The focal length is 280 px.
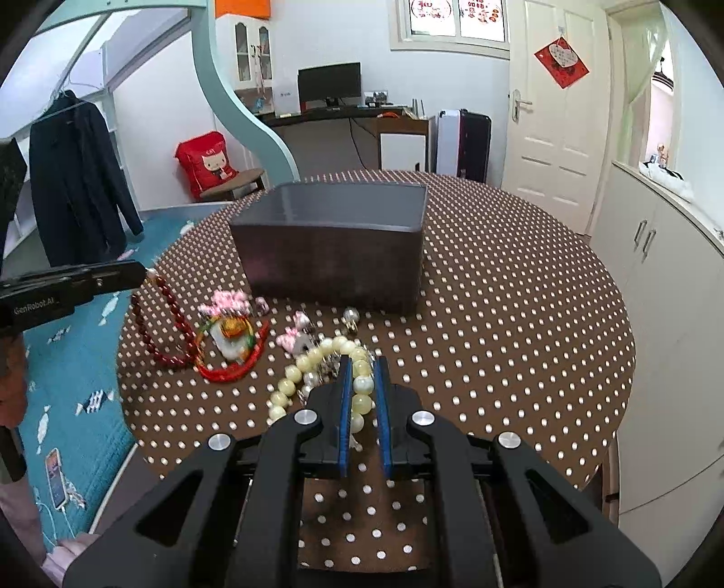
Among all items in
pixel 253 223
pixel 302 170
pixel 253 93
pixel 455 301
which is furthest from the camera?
pixel 302 170

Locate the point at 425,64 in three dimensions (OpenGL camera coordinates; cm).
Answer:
(46.1, 168.3, -148.3)

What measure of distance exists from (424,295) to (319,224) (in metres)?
0.101

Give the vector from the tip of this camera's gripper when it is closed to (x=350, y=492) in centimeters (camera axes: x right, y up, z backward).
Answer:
(-0.7, -5.9, 1.9)

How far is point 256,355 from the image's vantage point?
0.176 m

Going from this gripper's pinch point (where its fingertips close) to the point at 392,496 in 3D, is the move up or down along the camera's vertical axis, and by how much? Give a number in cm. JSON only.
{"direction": "down", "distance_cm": 6.0}

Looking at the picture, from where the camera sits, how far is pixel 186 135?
141.1cm

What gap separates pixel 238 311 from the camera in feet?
0.675

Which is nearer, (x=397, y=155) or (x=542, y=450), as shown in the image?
(x=542, y=450)

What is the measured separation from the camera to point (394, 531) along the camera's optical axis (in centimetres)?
9.3

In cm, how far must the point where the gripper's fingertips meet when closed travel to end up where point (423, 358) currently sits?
5.9

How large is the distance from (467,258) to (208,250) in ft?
0.975

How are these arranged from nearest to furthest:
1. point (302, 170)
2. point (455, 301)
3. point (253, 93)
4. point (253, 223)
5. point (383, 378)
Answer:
point (383, 378) → point (253, 223) → point (455, 301) → point (253, 93) → point (302, 170)

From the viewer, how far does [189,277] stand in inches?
10.29

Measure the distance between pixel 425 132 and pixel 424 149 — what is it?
0.346 ft

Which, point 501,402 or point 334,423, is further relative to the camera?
point 501,402

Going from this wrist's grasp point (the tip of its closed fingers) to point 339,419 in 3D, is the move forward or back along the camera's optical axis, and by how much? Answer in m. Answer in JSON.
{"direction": "back", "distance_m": 0.050}

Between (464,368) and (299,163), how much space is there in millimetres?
2596

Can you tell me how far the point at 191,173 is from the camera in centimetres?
146.8

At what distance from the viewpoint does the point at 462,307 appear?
20.9 cm

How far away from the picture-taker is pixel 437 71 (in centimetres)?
149.1

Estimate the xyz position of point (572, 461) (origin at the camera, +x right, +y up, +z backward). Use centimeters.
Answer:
(11.9, -9.4, -10.2)

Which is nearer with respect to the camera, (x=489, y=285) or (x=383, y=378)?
(x=383, y=378)

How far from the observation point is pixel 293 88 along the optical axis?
1806 millimetres

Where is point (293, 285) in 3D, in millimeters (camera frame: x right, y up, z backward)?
(-53, 7, -214)

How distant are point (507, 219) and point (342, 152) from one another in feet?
7.147

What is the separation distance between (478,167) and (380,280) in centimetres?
168.8
